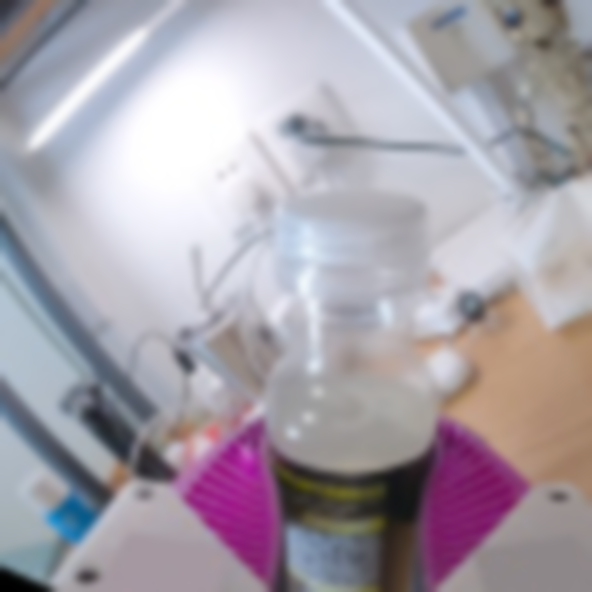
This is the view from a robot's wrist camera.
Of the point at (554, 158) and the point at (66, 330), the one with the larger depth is the point at (66, 330).
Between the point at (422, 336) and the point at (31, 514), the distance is ninety-two centimetres.
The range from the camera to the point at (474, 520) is nine centimetres.
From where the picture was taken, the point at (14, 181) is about fifty-seven centimetres away.
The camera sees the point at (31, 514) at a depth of eighty-eight centimetres.
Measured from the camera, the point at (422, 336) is forty-four centimetres away.
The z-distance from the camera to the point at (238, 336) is forty-seven centimetres.
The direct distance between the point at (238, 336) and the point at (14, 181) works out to thirty-eight centimetres.
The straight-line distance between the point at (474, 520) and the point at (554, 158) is forty-seven centimetres.
